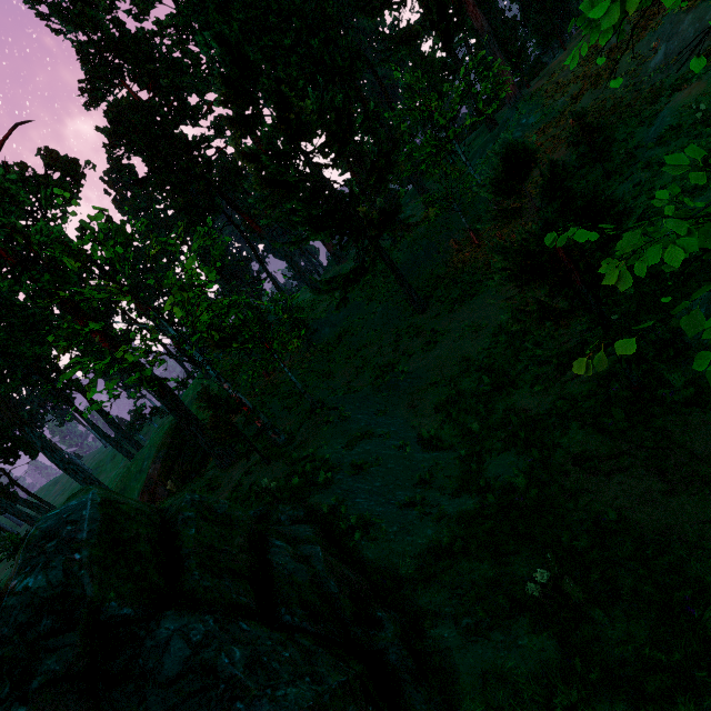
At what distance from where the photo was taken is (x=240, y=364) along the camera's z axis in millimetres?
13703

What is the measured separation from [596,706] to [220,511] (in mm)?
5443

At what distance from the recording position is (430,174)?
21.5 m

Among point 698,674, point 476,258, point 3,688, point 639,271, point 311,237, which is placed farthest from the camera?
point 476,258

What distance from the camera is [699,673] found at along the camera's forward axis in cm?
364

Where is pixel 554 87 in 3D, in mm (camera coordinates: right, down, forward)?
(15154, -20388, 27016)

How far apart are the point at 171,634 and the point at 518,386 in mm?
11113

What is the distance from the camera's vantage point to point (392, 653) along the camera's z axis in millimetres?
4512

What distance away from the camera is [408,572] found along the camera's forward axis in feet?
21.2

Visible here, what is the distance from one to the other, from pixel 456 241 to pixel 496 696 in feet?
77.5

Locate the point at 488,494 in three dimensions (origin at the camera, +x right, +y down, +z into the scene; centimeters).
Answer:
(269, 283, 721)

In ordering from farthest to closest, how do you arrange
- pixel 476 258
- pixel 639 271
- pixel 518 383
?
pixel 476 258 > pixel 518 383 > pixel 639 271

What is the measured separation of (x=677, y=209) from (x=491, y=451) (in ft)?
34.3

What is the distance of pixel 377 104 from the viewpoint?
138 ft

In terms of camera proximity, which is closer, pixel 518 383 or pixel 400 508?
pixel 400 508

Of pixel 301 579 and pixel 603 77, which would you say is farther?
pixel 603 77

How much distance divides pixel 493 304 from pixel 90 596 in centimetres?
1688

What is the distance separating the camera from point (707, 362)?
2115 millimetres

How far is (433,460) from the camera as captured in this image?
10391mm

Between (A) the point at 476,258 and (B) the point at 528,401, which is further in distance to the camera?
(A) the point at 476,258

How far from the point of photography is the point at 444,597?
575 cm

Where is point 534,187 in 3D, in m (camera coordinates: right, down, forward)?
(10.50, -9.85, 20.81)

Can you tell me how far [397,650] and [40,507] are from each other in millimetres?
37610
